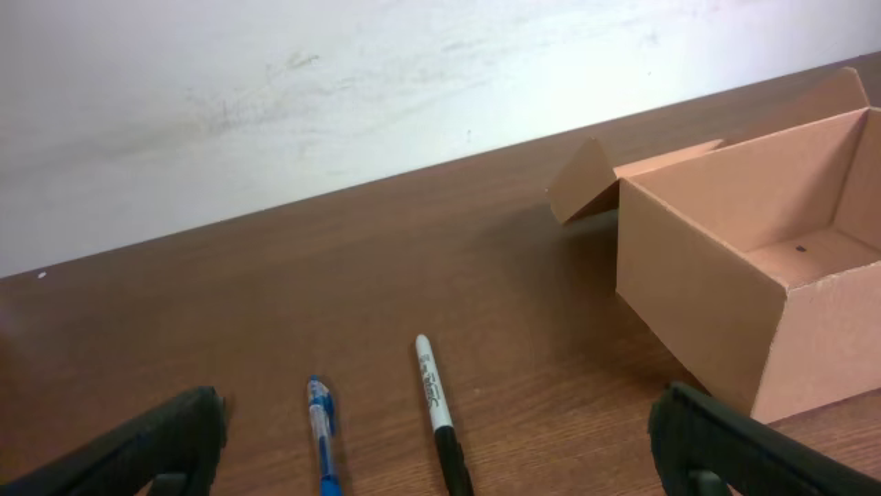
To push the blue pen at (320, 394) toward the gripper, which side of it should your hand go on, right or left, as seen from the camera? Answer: left
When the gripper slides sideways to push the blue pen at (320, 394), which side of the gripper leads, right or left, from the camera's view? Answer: left
